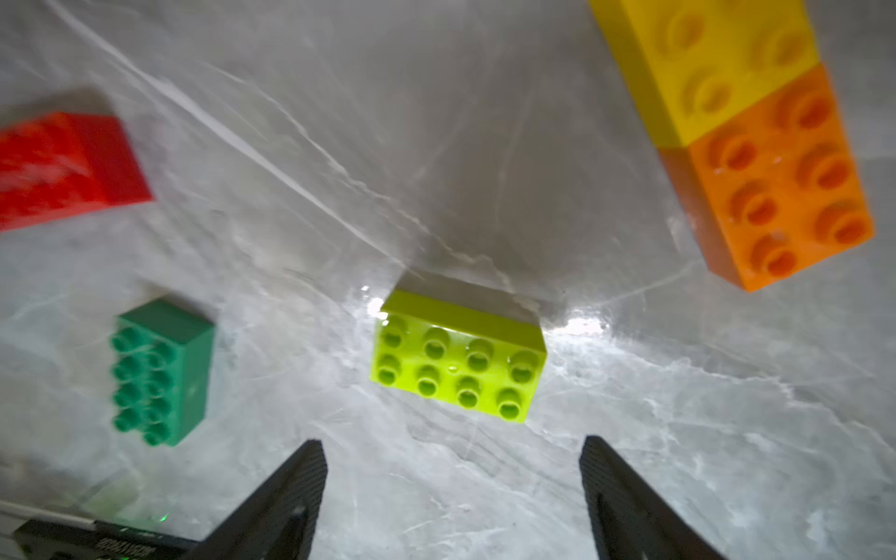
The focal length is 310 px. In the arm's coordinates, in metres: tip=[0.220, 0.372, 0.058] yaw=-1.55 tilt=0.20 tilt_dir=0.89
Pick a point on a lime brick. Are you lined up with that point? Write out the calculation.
Lime brick: at (455, 354)
Spot straight below the gripper: (458, 397)
Error right in the picture ≈ -0.002 m
Error up in the picture ≈ 0.017 m
Picture right, in the arm's axes = (cos(yaw), sin(yaw)) = (cos(-1.55), sin(-1.55)) = (0.021, -1.000)
Picture up, in the arm's axes = (-sin(yaw), cos(yaw)) = (1.000, 0.021)
Move = error right × picture right + error up × picture up = -0.002 × (0.021, -1.000) + 0.017 × (1.000, 0.021) = (0.017, 0.002) m
Target = tip + move = (0.220, 0.372) + (0.017, 0.002) = (0.237, 0.374) m
Length of the move = √(0.017² + 0.002²) = 0.017 m
Lined up (within 0.02 m)? 0.017 < 0.02, so yes
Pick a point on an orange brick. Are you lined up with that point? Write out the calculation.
Orange brick: at (766, 183)
Spot straight below the gripper: (458, 397)
Error right in the picture ≈ 0.084 m
Error up in the picture ≈ 0.074 m
Picture right, in the arm's axes = (cos(yaw), sin(yaw)) = (cos(-1.55), sin(-1.55)) = (0.021, -1.000)
Picture up, in the arm's axes = (-sin(yaw), cos(yaw)) = (1.000, 0.021)
Move = error right × picture right + error up × picture up = 0.084 × (0.021, -1.000) + 0.074 × (1.000, 0.021) = (0.076, -0.082) m
Target = tip + move = (0.220, 0.372) + (0.076, -0.082) = (0.296, 0.290) m
Length of the move = √(0.076² + (-0.082)²) = 0.112 m
Lined up (within 0.02 m)? 0.112 ≥ 0.02, so no
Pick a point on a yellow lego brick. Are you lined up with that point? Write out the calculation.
Yellow lego brick: at (704, 55)
Spot straight below the gripper: (458, 397)
Error right in the picture ≈ 0.060 m
Error up in the picture ≈ 0.103 m
Picture right, in the arm's axes = (cos(yaw), sin(yaw)) = (cos(-1.55), sin(-1.55)) = (0.021, -1.000)
Picture up, in the arm's axes = (-sin(yaw), cos(yaw)) = (1.000, 0.021)
Move = error right × picture right + error up × picture up = 0.060 × (0.021, -1.000) + 0.103 × (1.000, 0.021) = (0.104, -0.058) m
Target = tip + move = (0.220, 0.372) + (0.104, -0.058) = (0.324, 0.314) m
Length of the move = √(0.104² + (-0.058)²) = 0.119 m
Lined up (within 0.02 m)? 0.119 ≥ 0.02, so no
